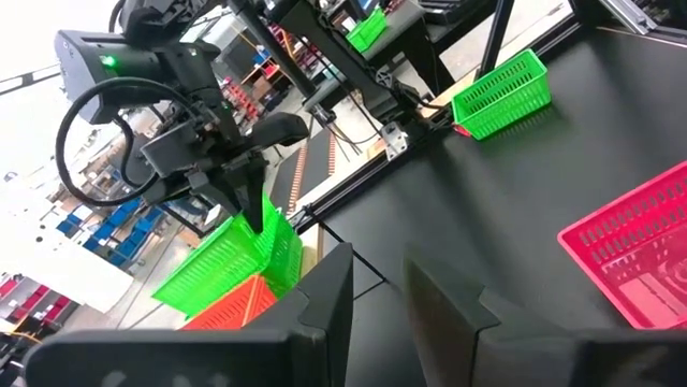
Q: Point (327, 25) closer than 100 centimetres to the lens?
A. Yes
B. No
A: A
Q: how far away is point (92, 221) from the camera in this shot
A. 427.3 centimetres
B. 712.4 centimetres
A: A
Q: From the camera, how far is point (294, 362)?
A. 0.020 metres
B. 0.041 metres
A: B
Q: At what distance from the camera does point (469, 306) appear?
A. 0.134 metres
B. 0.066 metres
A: B
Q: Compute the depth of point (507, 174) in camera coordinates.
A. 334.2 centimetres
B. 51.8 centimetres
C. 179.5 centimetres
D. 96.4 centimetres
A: B
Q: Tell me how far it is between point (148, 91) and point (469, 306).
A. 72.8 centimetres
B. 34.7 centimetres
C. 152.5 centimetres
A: B
